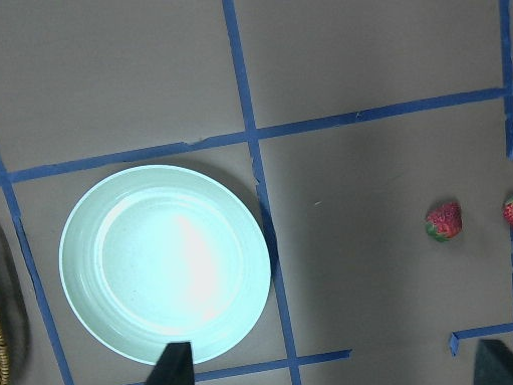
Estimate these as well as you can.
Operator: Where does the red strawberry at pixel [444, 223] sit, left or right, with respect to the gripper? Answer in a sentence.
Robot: The red strawberry at pixel [444, 223] lies to the gripper's right.
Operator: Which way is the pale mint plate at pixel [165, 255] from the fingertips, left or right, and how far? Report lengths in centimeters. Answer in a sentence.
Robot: Seen from the wrist camera, the pale mint plate is offset from the fingertips by 14.8 cm left.
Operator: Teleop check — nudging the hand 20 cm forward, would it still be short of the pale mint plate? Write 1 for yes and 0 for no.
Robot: 1
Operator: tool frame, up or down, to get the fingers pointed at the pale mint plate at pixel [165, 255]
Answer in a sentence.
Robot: In the tool frame, the vertical direction toward the pale mint plate at pixel [165, 255] is down.
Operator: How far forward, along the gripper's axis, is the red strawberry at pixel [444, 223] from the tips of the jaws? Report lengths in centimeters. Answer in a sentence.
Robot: Looking down the gripper's axis, the fingertips are behind the red strawberry at pixel [444, 223] by 27.8 cm.
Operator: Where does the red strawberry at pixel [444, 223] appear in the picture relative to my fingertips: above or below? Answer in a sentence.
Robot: The red strawberry at pixel [444, 223] appears above the fingertips in the picture.
